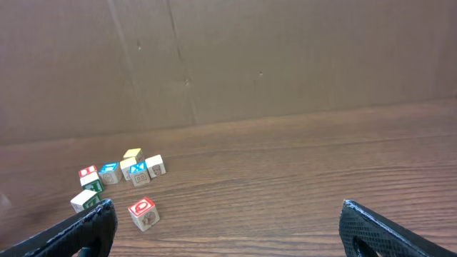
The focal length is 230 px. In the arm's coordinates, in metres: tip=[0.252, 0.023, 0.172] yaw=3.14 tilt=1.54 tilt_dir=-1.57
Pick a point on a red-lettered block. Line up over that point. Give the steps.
Red-lettered block: pixel (143, 210)
Going straight down, the gripper lands: below the image
Offset right in the image ~ -0.146 m
Offset up in the image ~ 0.177 m
Image right, in the arm's axes = (cos(yaw), sin(yaw)) = (cos(3.14), sin(3.14)) = (-1.000, 0.002)
Image up, in the arm's axes = (-sin(yaw), cos(yaw)) = (-0.002, -1.000)
Move = offset right * image right + offset up * image up = -0.146 * (-1.000, 0.002) + 0.177 * (-0.002, -1.000) = (0.146, -0.177) m
Goal = tip + move = (0.252, 0.023) + (0.146, -0.177) = (0.398, -0.154) m
Length of the move = sqrt(0.146**2 + (-0.177)**2) = 0.229 m
Lined up already (within 0.02 m)? 0.229 >= 0.02, so no
